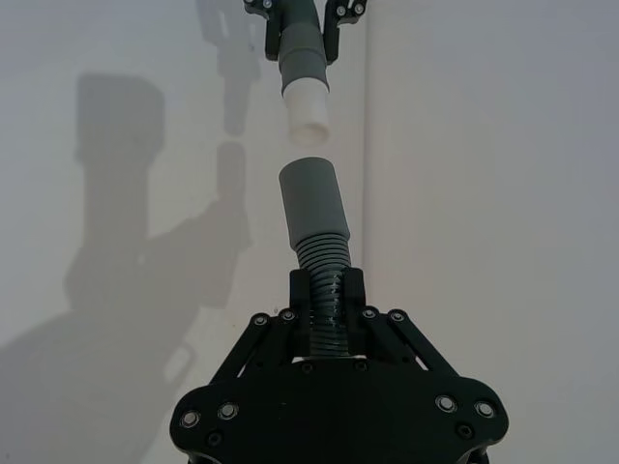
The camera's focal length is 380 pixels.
Prompt: Is the camera closer to the spot at (121, 349) than to the spot at (559, 132)? Answer in JSON.
Response: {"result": true}

Prompt: Could you estimate how far the spot at (299, 282) is from the camera? (Unit: mm) A rough figure will do. Answer in JSON.
Response: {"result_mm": 167}

Prompt: How big is the depth gap between the spot at (582, 258) and the spot at (308, 165)? (Unit: mm) A rough figure will do. Answer in JSON.
Response: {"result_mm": 196}

Prompt: Does the camera see the spot at (326, 284) from a shorter distance than the spot at (280, 215)? Answer in JSON.
Response: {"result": true}

Prompt: In three-dimensional space, how far apart are the spot at (299, 282) and the spot at (121, 349)? (Unit: mm) A rough figure will do. Answer in JSON.
Response: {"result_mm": 164}

